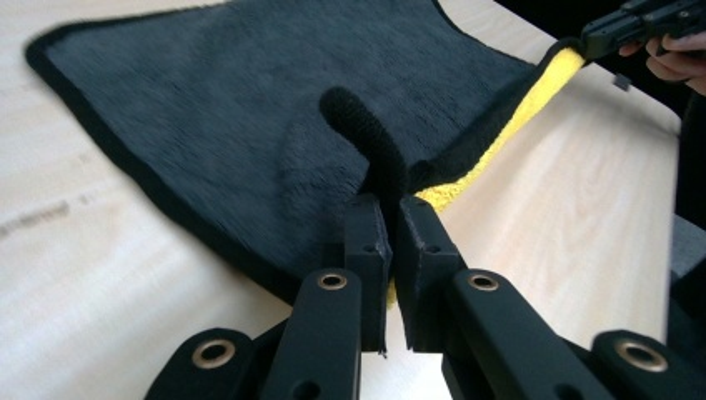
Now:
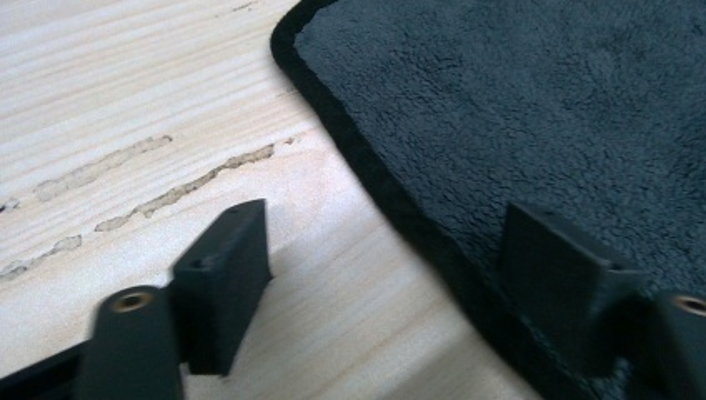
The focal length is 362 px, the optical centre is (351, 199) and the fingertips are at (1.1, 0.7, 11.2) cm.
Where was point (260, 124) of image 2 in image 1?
[53, 187]
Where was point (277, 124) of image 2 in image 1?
[69, 184]
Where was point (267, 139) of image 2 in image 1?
[60, 199]
